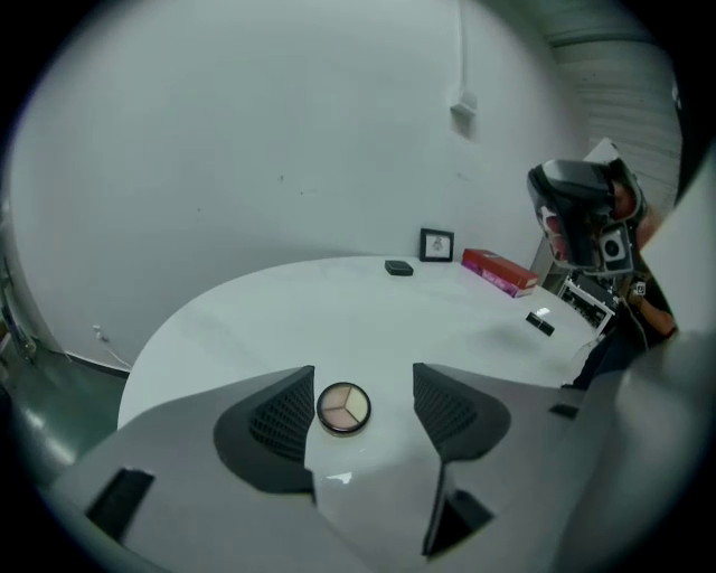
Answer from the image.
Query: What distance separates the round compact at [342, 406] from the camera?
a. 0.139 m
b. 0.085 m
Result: a.
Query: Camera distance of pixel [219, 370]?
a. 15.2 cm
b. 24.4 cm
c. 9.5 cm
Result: a.
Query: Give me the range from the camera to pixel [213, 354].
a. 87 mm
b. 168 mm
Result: b.
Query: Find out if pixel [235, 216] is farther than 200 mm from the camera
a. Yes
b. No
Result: a.
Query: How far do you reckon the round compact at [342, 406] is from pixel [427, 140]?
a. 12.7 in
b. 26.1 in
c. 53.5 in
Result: b.
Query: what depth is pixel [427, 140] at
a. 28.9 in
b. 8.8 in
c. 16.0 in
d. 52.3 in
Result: c.
